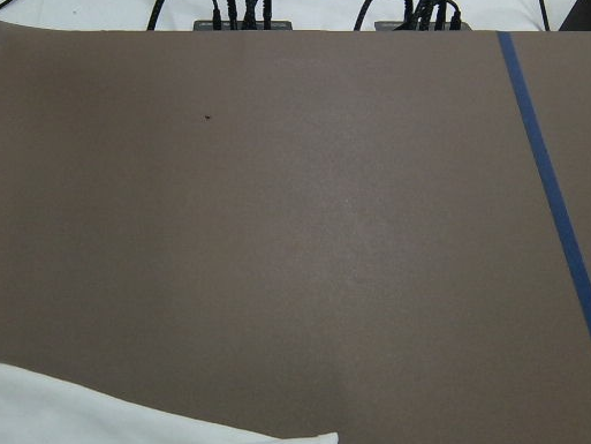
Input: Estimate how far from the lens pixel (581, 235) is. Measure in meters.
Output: 0.32 meters or so.
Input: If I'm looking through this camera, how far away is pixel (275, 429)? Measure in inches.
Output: It's roughly 10 inches from the lens.
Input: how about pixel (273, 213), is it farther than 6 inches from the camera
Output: yes
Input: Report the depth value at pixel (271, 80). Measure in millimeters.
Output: Maybe 368 millimeters.
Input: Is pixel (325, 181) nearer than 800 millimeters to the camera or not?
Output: yes
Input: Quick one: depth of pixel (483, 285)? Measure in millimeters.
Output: About 302 millimeters.
